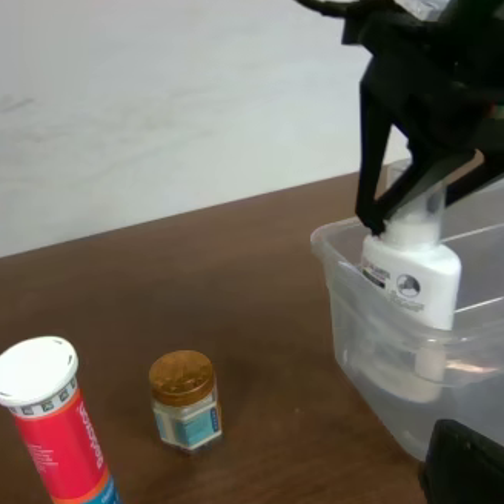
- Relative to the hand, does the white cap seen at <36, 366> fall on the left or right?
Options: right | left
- left
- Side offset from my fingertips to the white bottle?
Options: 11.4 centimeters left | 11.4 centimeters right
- 11.4 centimeters right
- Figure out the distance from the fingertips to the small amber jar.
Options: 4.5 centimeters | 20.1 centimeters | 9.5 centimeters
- 20.1 centimeters
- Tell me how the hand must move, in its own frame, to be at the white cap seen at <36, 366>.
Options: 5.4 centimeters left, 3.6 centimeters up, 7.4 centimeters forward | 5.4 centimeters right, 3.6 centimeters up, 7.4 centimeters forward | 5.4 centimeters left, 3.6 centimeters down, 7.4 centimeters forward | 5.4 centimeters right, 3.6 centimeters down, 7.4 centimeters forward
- 5.4 centimeters left, 3.6 centimeters down, 7.4 centimeters forward
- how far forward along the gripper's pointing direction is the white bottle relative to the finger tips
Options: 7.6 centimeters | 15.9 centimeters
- 15.9 centimeters
